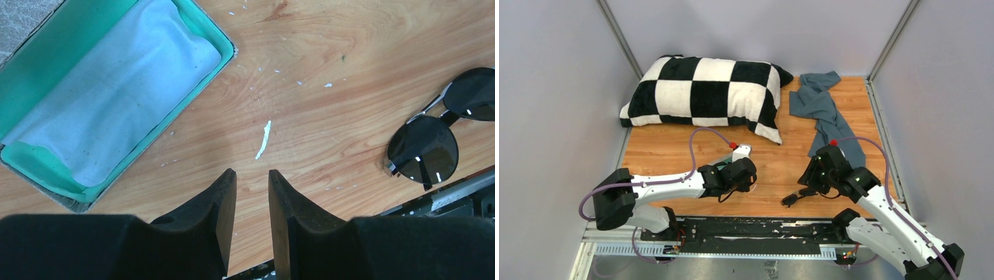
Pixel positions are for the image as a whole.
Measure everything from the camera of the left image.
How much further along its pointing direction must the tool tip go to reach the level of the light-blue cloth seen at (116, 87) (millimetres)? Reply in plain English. The light-blue cloth seen at (116, 87) lies ahead of the gripper tips, along the gripper axis, by 55 mm.
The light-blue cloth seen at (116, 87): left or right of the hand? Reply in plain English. Compared with the jaws, the light-blue cloth seen at (116, 87) is off to the left.
